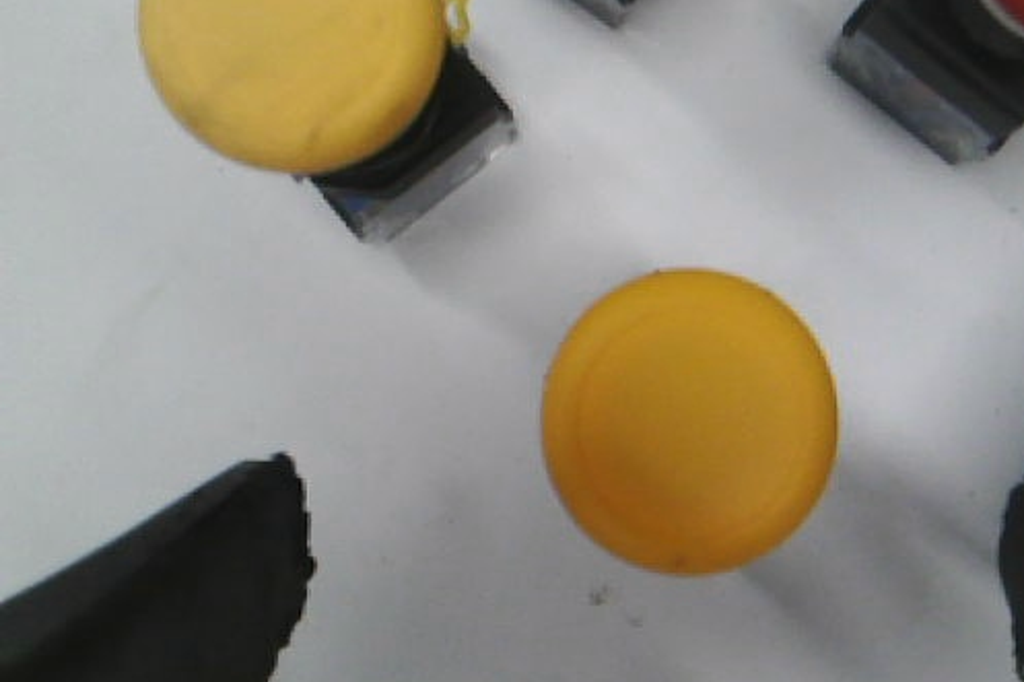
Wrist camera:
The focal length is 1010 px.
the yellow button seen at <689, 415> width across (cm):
3.7
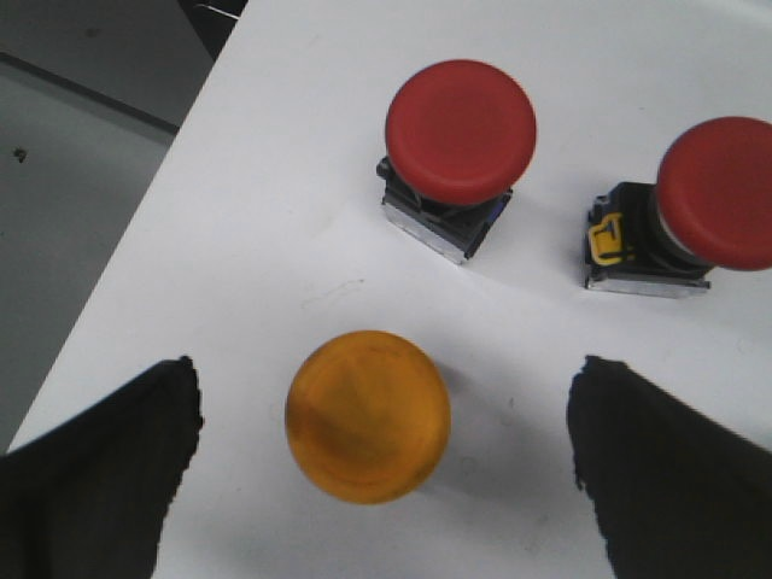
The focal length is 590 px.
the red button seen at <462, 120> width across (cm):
3.7
